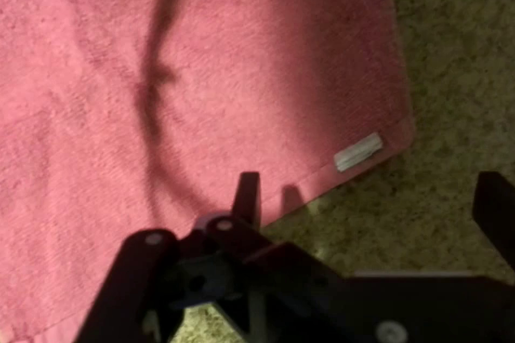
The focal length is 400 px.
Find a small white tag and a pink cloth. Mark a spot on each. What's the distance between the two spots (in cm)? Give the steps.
Small white tag: pixel (350, 157), depth ≈ 20.7 cm
Pink cloth: pixel (157, 73), depth ≈ 21.7 cm
Offset in the image plane ≈ 11.3 cm
Depth offset = 21.7 - 20.7 = 1.0 cm
Straight-line distance = sqrt(offset in the image plane^2 + depth offset^2) = sqrt(11.3^2 + 1.0^2) = 11.3 cm
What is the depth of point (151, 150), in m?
0.221
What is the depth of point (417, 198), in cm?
22.4
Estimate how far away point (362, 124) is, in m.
0.213
